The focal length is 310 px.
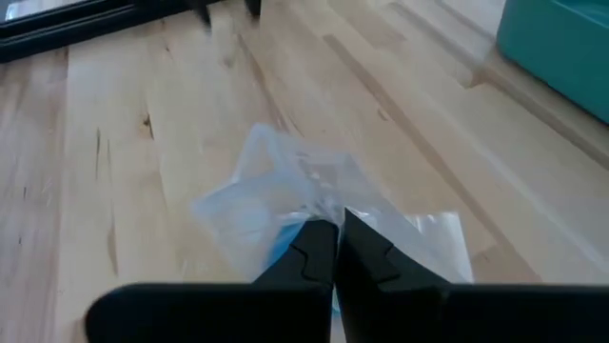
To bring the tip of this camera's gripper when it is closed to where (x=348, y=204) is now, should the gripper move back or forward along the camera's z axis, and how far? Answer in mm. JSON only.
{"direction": "forward", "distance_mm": 140}

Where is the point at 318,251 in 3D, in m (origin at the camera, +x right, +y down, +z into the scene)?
(0.003, 0.018, 0.071)

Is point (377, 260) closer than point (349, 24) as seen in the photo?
Yes

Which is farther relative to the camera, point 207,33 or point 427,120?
point 207,33

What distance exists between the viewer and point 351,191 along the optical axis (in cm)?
25.5

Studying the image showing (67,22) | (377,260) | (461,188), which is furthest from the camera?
(67,22)

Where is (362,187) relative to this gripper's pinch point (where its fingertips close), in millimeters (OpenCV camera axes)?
(38, -5, 148)

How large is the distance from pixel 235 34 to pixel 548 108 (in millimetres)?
362

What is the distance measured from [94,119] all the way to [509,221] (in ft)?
1.34

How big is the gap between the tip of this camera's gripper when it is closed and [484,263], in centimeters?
16.2

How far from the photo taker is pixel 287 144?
0.29 m

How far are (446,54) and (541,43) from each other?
87mm

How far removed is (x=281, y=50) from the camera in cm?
37.7

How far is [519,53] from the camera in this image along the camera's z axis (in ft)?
1.01

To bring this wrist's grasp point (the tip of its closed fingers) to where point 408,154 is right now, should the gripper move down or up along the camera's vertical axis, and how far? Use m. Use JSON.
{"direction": "up", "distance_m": 0.032}

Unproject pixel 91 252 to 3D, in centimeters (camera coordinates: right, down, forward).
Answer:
(-16.9, 6.5, 24.4)

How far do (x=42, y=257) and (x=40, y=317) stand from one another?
4.9 centimetres

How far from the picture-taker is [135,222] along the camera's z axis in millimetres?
256

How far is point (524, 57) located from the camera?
1.004ft

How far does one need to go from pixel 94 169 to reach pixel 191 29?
238 millimetres

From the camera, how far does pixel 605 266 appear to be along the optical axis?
20.6cm

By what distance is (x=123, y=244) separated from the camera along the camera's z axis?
0.25 metres

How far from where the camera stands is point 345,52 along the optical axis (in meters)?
0.36

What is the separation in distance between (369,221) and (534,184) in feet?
0.45

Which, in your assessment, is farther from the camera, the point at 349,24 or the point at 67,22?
the point at 67,22

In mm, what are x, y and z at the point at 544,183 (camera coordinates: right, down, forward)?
(193, 10, 244)

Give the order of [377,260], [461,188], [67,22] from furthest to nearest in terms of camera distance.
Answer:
[67,22], [461,188], [377,260]
